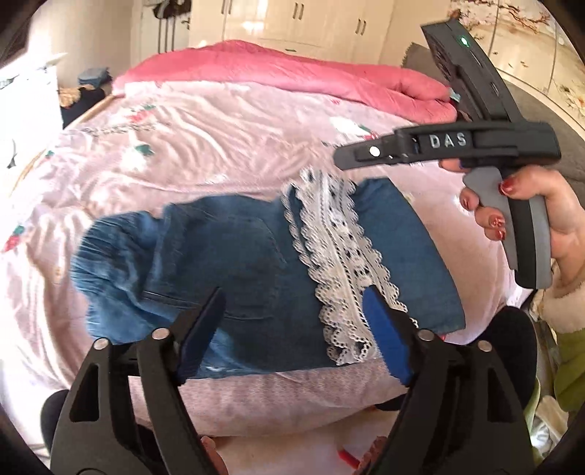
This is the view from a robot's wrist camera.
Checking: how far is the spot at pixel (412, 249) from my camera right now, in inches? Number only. 8.8
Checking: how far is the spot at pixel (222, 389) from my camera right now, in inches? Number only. 5.6
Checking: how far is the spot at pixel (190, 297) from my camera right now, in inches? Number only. 5.4
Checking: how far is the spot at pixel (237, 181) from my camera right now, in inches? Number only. 11.7
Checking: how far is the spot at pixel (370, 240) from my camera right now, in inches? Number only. 8.9
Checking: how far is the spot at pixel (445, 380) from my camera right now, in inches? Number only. 1.8
